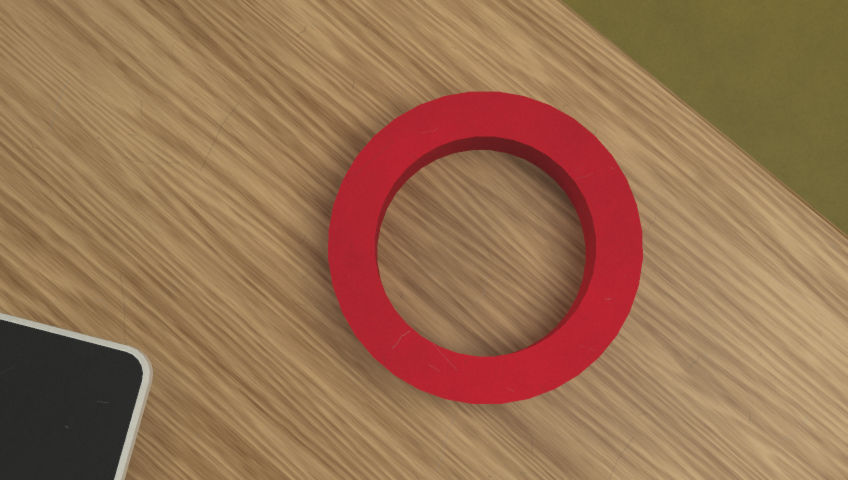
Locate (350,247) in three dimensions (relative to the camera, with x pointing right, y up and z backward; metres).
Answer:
(-0.025, -0.003, -0.374)

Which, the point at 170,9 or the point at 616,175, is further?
the point at 170,9

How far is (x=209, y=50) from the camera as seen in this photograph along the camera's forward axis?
0.406 m

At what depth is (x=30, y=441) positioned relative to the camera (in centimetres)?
38.1

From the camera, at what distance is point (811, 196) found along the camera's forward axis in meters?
1.278

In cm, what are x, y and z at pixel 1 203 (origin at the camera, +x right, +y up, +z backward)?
(-15.4, 1.3, -39.9)

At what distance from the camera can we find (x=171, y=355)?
393 mm

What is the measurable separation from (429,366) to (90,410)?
12.1 centimetres

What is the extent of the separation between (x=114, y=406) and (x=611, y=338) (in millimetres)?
174

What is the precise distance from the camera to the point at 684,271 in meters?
0.398

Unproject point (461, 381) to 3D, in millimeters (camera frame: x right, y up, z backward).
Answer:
(13, -48, -369)

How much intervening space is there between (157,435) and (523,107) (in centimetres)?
17.4

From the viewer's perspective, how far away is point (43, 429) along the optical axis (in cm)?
38.2

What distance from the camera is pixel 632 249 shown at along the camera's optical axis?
1.228 ft

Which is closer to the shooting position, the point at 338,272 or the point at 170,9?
the point at 338,272

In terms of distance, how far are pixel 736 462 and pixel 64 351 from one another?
0.242m

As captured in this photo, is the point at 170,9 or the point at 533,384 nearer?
the point at 533,384

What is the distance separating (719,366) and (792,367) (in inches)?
1.04

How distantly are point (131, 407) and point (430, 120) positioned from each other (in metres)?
0.145

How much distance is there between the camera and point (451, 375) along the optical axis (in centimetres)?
36.9

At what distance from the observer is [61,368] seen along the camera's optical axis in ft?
1.261
